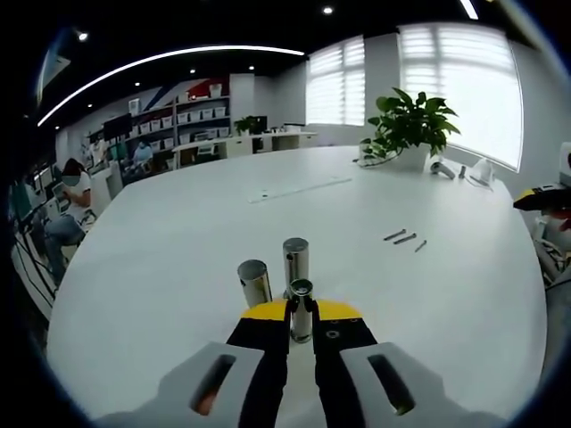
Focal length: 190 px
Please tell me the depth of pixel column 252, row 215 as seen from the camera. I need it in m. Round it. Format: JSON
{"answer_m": 0.32}
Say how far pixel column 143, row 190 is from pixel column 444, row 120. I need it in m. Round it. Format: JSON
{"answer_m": 1.16}
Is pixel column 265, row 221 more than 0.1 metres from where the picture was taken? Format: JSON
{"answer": true}
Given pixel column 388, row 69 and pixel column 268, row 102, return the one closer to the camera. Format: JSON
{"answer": "pixel column 388, row 69"}
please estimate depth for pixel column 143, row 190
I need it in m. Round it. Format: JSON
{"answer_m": 0.50}
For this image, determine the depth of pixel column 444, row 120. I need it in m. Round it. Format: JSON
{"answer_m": 0.50}
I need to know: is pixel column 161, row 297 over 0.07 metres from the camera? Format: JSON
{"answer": true}
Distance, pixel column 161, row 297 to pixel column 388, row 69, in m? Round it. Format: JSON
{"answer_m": 3.14}
